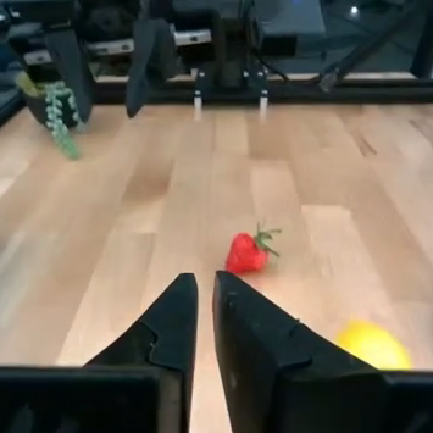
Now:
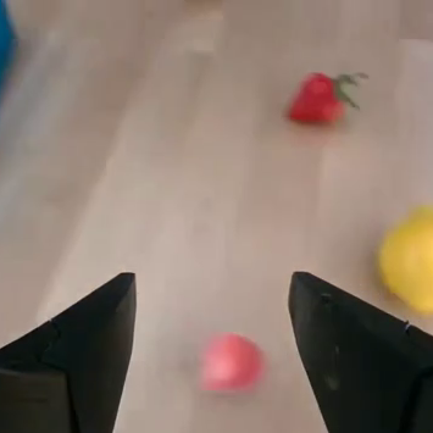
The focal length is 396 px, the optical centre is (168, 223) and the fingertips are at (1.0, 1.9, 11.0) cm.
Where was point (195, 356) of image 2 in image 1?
out of view
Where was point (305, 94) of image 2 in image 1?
[234, 250]
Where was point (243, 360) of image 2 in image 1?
out of view
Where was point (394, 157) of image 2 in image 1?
[320, 288]
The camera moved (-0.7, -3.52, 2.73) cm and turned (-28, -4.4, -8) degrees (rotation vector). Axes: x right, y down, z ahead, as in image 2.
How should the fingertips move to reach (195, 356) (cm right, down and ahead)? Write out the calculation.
Match in image 1: out of view, so can't triangulate
Depth ≈ 20.8 cm
Right of the camera = (x - centre x) * depth / focal length = (195 - 168) * 20.8 / 396 = 1.4 cm
Down from the camera = (y - centre y) * depth / focal length = (356 - 223) * 20.8 / 396 = 7.0 cm
Offset = (right, down, depth) - fingertips = (1.4, 7.0, 20.8) - (1.0, 1.9, 11.0) = (0.4, 5.1, 9.8) cm
If I closed now, would that point be between the fingertips? no
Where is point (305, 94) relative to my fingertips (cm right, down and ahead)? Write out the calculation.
Match in image 1: (234, 250)
Lens distortion: small
Without the rotation = (234, 250) rotated by (28, 4.4, 8) degrees = (283, 58)
Shift in y = 58 - 94 = -36 px
Pixels from centre = 58 - 223 = -165 px
Depth = (focal length * move down - pixels from centre * move ahead) / shift = (396 * (-3.52) - (-165) * 2.73) / (-36) = (-1393.92 - (-450.45)) / (-36) = -943.47 / (-36) = 26.2 cm
Right of the camera = (x - centre x) * depth / focal length = (305 - 168) * 26.2 / 396 = 9.1 cm
Down from the camera = (y - centre y) * depth / focal length = (94 - 223) * 26.2 / 396 = -8.5 cm
Offset = (right, down, depth) - fingertips = (9.1, -8.5, 26.2) - (1.0, 1.9, 11.0) = (8.1, -10.4, 15.2) cm
If I closed now, would that point be between the fingertips? no
